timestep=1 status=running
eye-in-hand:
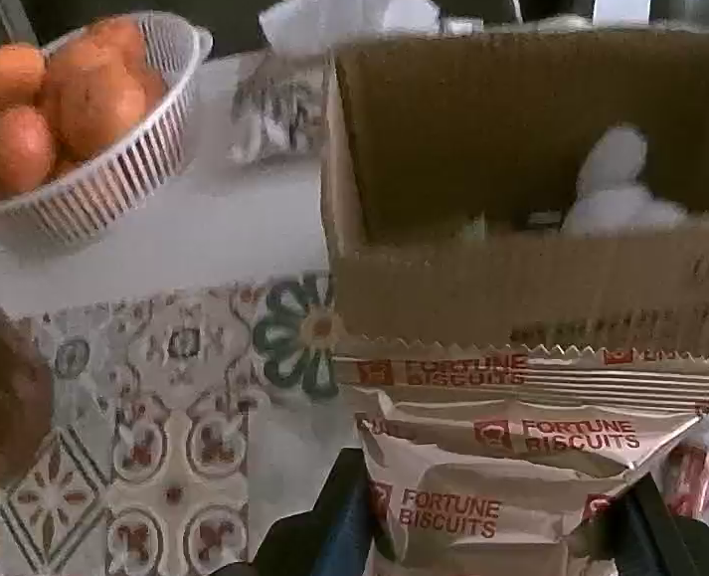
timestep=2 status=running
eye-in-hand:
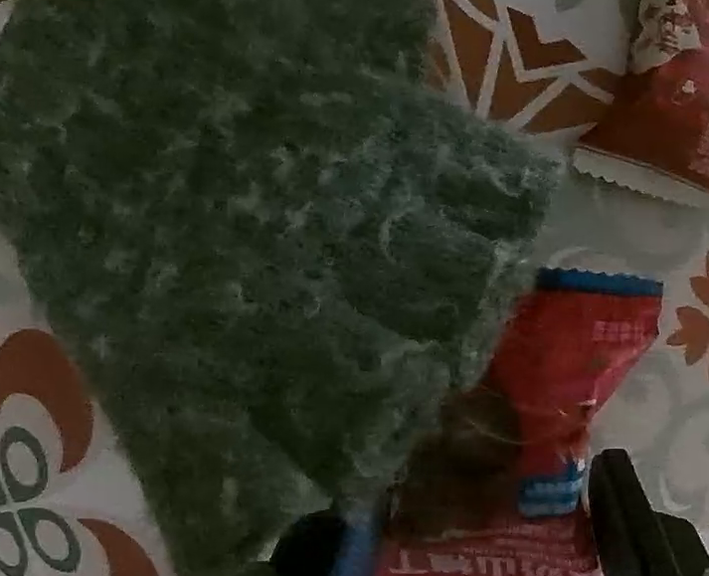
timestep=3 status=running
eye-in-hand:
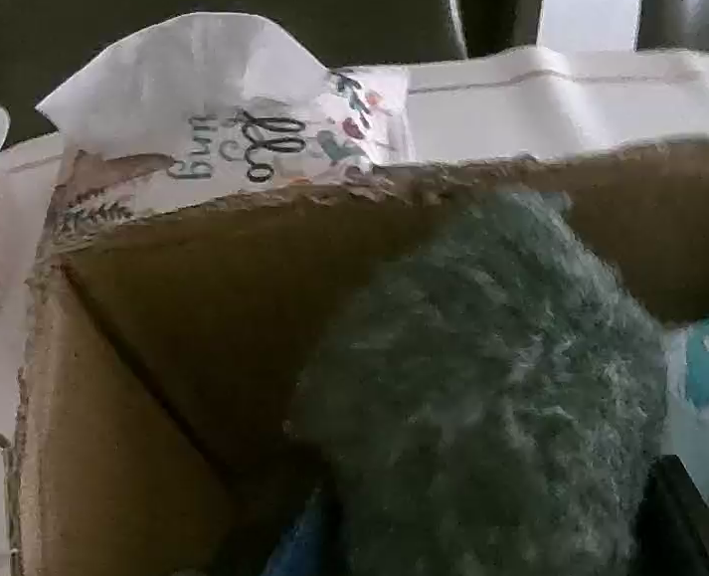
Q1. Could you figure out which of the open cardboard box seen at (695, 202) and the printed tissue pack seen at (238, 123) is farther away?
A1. The printed tissue pack

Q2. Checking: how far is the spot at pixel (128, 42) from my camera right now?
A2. 24.2 cm

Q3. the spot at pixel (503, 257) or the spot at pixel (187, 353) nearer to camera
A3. The spot at pixel (503, 257)

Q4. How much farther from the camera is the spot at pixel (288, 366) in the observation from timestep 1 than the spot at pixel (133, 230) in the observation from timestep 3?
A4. 24.2 cm

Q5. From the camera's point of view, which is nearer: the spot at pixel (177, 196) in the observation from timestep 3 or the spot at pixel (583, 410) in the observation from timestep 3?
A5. The spot at pixel (583, 410) in the observation from timestep 3

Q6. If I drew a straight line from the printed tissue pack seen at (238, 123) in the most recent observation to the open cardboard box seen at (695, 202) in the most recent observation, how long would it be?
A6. 20.9 cm

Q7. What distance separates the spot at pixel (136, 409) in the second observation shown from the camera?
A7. 8.3 cm

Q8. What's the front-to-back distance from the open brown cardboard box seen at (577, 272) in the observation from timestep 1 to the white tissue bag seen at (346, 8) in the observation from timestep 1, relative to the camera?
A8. 21.8 cm

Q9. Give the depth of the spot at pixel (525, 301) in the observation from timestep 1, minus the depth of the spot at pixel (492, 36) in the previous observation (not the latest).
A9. 11.0 cm

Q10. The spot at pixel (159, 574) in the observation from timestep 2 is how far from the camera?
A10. 13.7 cm

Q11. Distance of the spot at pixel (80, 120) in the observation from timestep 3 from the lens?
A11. 26.0 cm

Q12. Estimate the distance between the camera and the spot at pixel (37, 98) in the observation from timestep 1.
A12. 47.5 cm

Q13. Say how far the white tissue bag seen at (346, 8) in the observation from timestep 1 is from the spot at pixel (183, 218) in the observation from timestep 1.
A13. 20.2 cm

